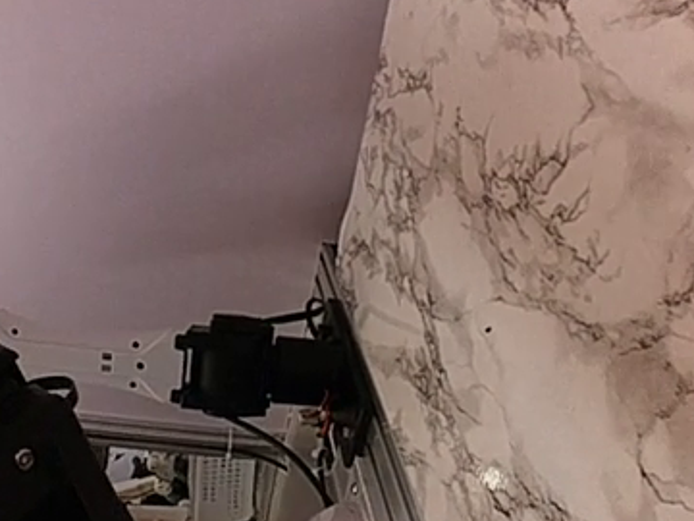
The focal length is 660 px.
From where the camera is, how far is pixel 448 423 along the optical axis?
371mm

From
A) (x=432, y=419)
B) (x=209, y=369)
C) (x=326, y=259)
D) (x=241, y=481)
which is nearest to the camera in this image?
(x=432, y=419)

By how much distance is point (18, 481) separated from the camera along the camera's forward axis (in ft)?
0.58

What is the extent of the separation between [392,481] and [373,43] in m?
0.46

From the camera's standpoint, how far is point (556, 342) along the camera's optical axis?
27.1 centimetres

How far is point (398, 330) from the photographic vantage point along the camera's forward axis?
479mm

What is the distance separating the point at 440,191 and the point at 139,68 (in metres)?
0.40

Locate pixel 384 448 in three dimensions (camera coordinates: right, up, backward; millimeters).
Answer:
(29, -138, -477)

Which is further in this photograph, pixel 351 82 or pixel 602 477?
pixel 351 82

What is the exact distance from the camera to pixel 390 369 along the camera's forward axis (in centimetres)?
48.7

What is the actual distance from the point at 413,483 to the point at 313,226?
41.4 cm

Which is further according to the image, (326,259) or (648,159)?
(326,259)

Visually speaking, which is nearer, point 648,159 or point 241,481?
point 648,159

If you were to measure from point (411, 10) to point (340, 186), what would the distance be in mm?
262

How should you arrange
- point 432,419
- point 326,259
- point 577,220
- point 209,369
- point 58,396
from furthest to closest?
point 326,259 > point 209,369 > point 432,419 > point 577,220 > point 58,396

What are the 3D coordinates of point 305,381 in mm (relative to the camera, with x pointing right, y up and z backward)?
(-37, -107, -583)

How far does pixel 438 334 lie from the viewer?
40.5 centimetres

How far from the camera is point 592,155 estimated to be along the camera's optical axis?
260 millimetres

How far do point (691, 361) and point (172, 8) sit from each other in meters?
0.62

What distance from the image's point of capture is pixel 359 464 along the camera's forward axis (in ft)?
1.73

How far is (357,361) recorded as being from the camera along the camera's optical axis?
57.0 centimetres

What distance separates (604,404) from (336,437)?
0.39 metres

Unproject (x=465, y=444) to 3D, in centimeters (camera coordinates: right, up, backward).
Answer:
(6.4, -9.8, -34.4)
